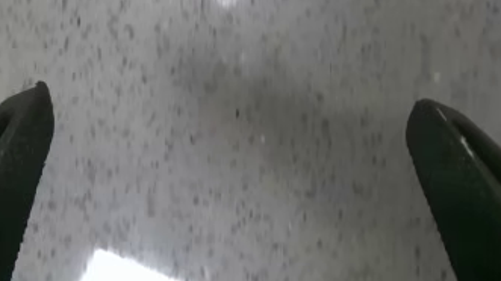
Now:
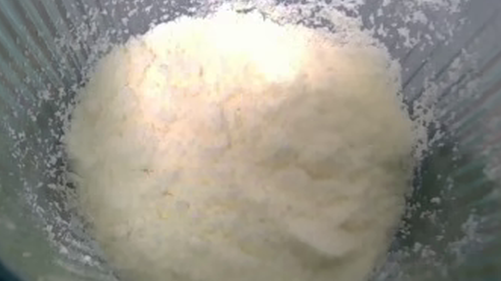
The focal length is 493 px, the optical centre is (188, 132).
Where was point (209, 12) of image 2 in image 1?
out of view
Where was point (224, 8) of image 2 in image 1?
out of view
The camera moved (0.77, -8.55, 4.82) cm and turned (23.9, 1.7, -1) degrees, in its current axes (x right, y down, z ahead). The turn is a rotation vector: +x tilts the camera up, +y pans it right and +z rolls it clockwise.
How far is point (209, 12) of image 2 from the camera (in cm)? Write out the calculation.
Match in image 1: out of view, so can't triangulate
Estimated depth ≈ 12.8 cm
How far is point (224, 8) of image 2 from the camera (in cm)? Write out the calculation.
Match in image 1: out of view, so can't triangulate
Estimated depth ≈ 12.8 cm
